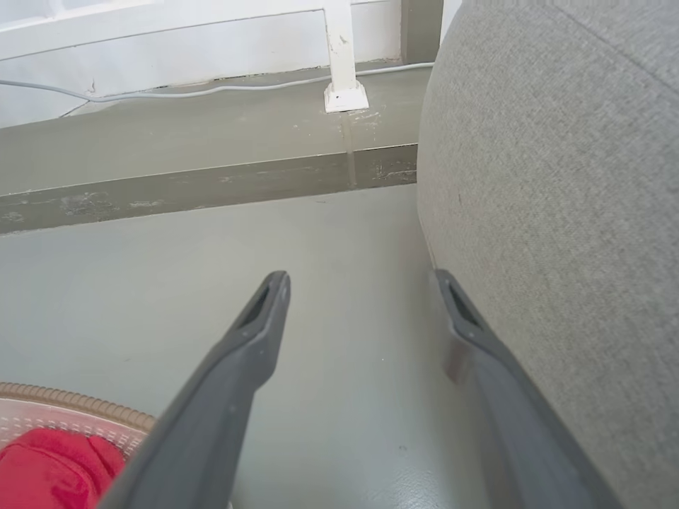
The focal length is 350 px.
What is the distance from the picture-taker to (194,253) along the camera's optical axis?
0.506m

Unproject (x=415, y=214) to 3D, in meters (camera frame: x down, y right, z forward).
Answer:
(-0.058, 0.111, 0.509)

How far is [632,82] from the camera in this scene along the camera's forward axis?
0.371 ft

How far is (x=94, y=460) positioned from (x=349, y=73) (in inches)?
22.43

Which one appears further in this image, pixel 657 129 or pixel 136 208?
pixel 136 208

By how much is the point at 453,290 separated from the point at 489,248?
0.098 meters

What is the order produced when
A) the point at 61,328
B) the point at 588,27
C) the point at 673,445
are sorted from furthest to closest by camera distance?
the point at 61,328
the point at 588,27
the point at 673,445

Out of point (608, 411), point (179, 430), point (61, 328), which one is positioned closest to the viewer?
point (179, 430)

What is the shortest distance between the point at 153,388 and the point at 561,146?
1.419 ft

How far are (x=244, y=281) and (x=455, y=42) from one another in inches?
14.11

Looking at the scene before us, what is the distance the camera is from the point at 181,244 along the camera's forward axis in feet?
1.705

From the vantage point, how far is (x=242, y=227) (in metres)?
0.528

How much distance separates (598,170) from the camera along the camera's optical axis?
0.117 meters

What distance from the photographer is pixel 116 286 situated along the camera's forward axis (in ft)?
1.582

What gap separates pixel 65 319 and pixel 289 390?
12.93 inches

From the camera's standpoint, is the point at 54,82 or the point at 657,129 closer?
the point at 657,129

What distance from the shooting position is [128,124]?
0.630m

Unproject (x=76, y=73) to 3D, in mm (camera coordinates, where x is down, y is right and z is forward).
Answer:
(-381, -555, 714)

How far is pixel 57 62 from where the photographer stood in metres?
0.693

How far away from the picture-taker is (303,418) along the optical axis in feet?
1.145

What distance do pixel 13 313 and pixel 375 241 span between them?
51.5cm

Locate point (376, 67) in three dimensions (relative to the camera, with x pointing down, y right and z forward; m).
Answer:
(-0.377, 0.075, 0.695)
